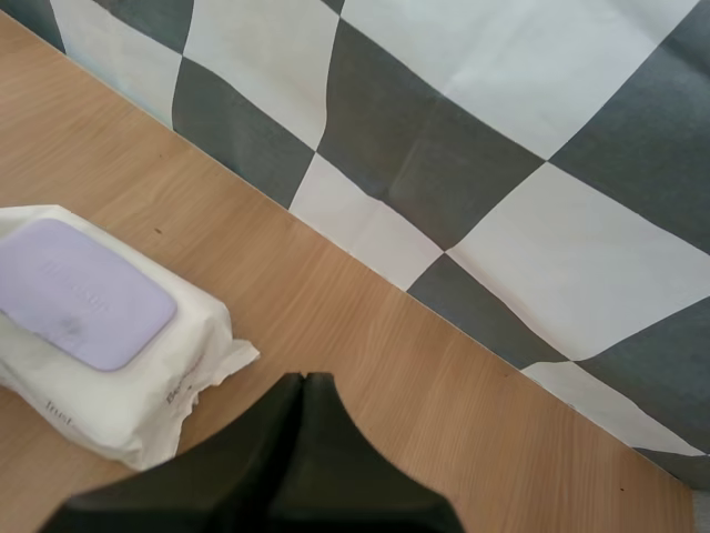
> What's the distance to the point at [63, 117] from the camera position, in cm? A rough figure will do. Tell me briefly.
That's 42 cm.
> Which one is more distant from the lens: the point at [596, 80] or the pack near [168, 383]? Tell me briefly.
That's the pack near [168, 383].
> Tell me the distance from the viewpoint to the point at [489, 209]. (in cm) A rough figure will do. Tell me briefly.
33 cm from the camera.
